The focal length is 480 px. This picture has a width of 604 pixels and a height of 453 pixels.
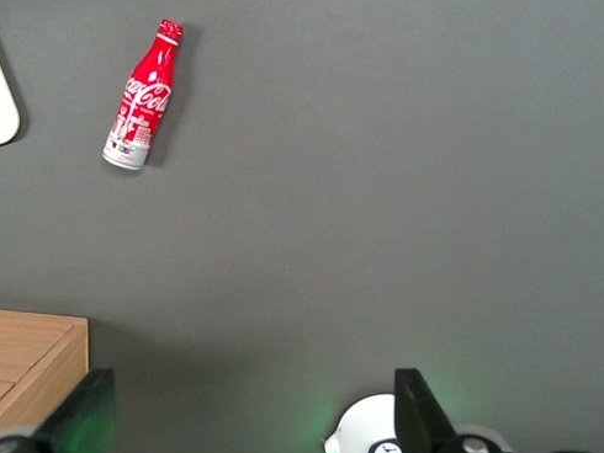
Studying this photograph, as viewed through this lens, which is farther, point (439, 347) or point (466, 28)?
point (439, 347)

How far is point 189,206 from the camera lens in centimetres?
65.2

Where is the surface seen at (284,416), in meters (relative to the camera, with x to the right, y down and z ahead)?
(-0.029, 0.297, 0.745)

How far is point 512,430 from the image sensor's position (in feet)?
2.538

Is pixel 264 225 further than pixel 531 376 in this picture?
No

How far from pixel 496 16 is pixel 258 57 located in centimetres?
31.0

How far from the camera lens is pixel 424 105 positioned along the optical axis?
0.636 metres

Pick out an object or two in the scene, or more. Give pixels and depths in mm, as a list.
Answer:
- coke bottle [144,97]: 571 mm

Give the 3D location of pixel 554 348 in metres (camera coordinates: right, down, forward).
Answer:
(0.382, 0.186, 0.740)

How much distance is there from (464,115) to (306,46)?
9.05 inches

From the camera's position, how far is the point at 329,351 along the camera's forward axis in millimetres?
721

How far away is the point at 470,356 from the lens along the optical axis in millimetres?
735

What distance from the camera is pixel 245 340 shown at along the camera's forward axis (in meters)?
0.709

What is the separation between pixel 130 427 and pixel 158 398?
72 mm

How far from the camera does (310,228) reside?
67.0 cm

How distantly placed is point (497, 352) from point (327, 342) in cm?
26.0

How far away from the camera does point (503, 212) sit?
0.680 metres

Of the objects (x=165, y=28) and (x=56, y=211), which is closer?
(x=165, y=28)
